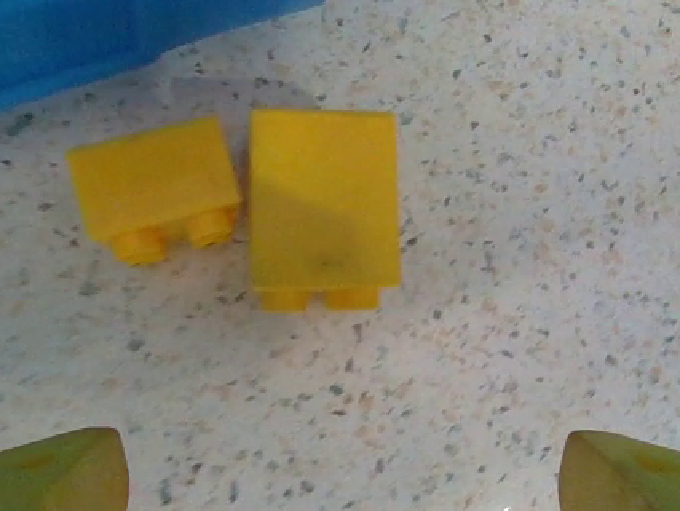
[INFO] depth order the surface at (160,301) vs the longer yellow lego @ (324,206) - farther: The surface at (160,301)
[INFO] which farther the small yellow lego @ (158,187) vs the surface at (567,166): The surface at (567,166)
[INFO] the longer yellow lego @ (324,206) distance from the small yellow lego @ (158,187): 3 centimeters
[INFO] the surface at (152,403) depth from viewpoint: 15 centimeters
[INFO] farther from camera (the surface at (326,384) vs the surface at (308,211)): The surface at (326,384)
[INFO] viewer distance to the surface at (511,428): 17 centimeters
